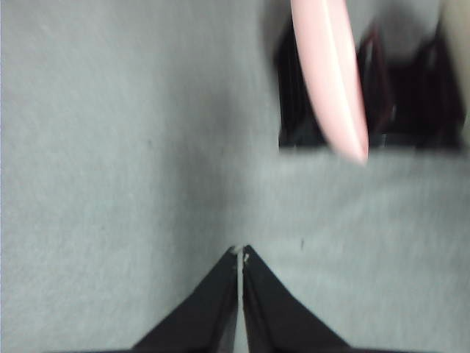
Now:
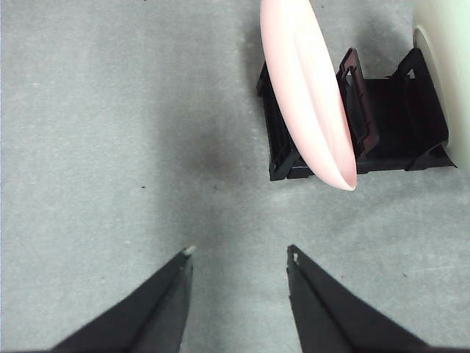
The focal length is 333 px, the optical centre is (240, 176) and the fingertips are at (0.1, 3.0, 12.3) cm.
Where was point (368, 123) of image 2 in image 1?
[385, 95]
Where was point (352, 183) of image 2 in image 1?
[366, 153]
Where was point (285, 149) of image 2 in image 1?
[298, 115]
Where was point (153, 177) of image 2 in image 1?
[160, 133]
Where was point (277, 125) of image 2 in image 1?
[292, 92]
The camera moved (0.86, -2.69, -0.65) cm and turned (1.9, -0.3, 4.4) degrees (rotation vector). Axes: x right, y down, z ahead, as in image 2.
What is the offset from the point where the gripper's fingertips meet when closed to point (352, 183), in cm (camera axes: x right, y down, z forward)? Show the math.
Match in image 1: (366, 153)
Lens distortion: small
With the camera's turn undone = (366, 153) rotated by (-1.9, 0.3, -4.4) degrees = (366, 154)
Parallax in y = 154 − 183 = -29 px
Pixels from centre = 154 − 176 = -22 px
Depth = (focal length × move down − pixels from centre × move ahead) ÷ parallax = (333 × (-2.69) − (-22) × (-0.65)) ÷ (-29) = (-895.77 − 14.3) ÷ (-29) = -910.07 ÷ (-29) = 31.4 cm
Right of the camera = (x − centre x) × depth ÷ focal length = (352 − 240) × 31.4 ÷ 333 = 10.6 cm
Down from the camera = (y − centre y) × depth ÷ focal length = (183 − 176) × 31.4 ÷ 333 = 0.7 cm
Offset = (right, down, depth) − fingertips = (10.6, 0.7, 31.4) − (0.1, 3.0, 12.3) = (10.5, -2.3, 19.1) cm
Between the fingers? no
